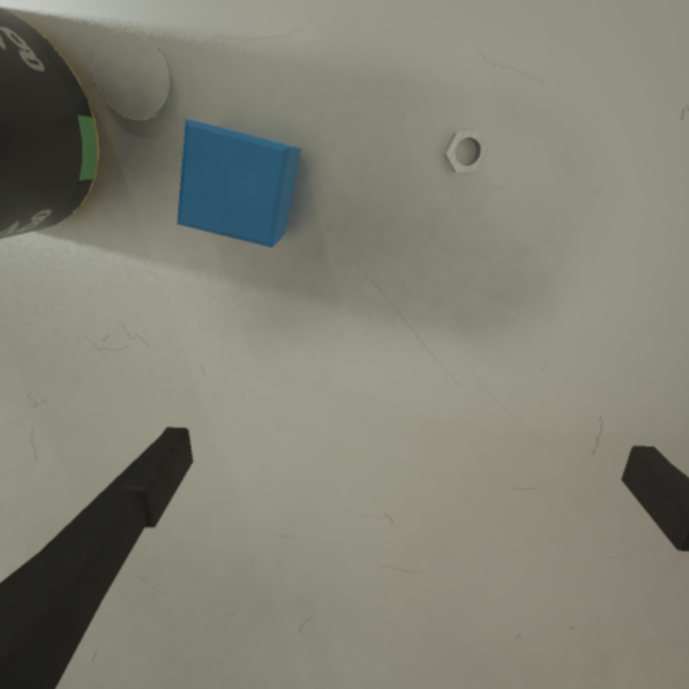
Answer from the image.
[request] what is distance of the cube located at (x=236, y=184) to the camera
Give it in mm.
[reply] 99 millimeters
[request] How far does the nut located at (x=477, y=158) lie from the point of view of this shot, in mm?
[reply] 112 millimeters
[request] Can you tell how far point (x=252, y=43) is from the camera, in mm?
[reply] 107 millimeters
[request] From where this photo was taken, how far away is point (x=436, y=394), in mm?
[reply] 145 millimeters
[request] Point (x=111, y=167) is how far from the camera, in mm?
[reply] 120 millimeters
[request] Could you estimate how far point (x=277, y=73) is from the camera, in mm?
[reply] 110 millimeters
